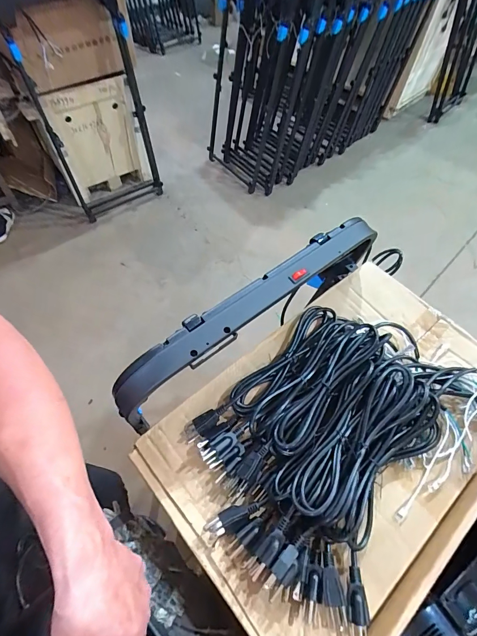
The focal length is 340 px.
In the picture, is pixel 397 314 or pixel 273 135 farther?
pixel 273 135

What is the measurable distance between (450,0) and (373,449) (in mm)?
2247

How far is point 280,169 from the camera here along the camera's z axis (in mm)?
2175

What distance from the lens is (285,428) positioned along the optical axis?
1.556 ft

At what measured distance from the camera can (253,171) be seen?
7.395 feet

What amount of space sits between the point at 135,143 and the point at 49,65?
57.5 centimetres

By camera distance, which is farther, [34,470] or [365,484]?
[365,484]

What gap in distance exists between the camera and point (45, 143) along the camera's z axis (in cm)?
209.5

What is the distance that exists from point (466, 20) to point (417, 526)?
2.492 meters

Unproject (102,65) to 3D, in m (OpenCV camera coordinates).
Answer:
(-0.796, -1.475, 1.959)

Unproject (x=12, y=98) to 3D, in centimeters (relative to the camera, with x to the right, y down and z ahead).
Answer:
(-112.7, -109.3, 167.0)

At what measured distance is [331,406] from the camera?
48.6 centimetres

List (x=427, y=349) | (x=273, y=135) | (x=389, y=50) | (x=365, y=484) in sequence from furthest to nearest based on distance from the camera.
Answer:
(x=273, y=135), (x=389, y=50), (x=427, y=349), (x=365, y=484)

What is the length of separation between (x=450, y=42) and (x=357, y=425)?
2313mm

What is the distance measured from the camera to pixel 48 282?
6.082 feet

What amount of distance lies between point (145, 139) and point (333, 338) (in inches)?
82.92

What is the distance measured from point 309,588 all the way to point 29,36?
2228mm

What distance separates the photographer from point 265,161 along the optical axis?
2270 mm

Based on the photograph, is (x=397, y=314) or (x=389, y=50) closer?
(x=397, y=314)

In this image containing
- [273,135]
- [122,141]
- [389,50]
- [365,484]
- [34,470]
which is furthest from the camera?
[273,135]

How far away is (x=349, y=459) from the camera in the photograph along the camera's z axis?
42.3 cm

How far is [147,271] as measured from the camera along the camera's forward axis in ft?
6.073

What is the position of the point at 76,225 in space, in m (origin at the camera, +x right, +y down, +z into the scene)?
(-0.985, -0.561, 2.043)
